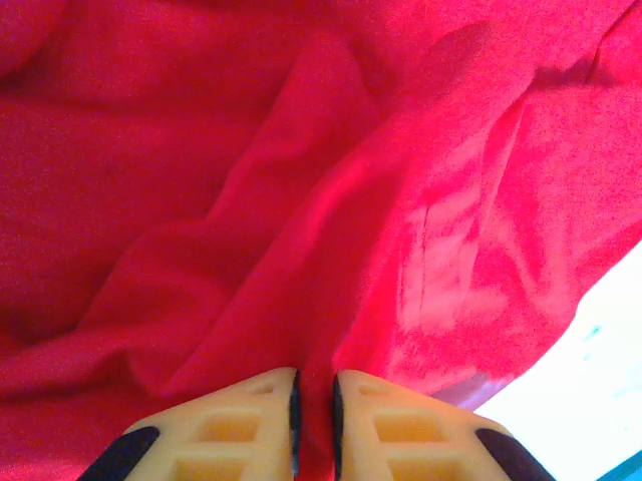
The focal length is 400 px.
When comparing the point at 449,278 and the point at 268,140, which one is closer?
the point at 268,140

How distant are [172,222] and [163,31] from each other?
0.173 feet

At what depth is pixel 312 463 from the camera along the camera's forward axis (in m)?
0.09

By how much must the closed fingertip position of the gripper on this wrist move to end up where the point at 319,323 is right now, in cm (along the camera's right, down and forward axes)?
(0.1, -1.3, 1.3)

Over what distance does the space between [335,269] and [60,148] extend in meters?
0.08

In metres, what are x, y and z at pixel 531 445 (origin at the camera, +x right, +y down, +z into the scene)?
(0.127, 0.118, 0.228)

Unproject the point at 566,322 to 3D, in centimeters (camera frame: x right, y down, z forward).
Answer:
(12.0, 3.7, 18.7)

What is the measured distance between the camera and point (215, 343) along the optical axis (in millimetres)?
113

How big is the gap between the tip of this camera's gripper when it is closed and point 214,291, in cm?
4.6

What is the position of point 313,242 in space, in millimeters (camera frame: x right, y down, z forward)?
(0, -1, 115)

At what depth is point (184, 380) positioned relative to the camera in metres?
0.11

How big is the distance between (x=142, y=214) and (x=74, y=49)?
0.05 m

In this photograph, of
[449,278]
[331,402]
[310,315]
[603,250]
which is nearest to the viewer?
[331,402]

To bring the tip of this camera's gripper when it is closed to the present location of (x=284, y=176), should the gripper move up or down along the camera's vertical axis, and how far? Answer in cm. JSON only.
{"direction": "up", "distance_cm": 5.5}

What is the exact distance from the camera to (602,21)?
0.498ft

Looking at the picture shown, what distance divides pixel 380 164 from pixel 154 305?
0.08 metres

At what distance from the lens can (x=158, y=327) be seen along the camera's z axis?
0.12m

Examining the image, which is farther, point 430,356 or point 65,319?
point 430,356

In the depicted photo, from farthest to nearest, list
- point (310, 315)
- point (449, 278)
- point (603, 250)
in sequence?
point (603, 250) > point (449, 278) > point (310, 315)

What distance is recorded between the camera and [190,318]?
12.0cm

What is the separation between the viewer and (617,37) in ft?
0.51

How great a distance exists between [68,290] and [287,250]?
0.07 m

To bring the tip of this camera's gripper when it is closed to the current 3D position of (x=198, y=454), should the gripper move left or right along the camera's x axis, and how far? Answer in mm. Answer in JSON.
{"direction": "left", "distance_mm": 18}

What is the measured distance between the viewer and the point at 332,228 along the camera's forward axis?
0.377 feet

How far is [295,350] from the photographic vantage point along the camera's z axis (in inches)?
4.37

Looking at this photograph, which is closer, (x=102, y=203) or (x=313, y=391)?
(x=313, y=391)

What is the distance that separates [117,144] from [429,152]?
3.60 inches
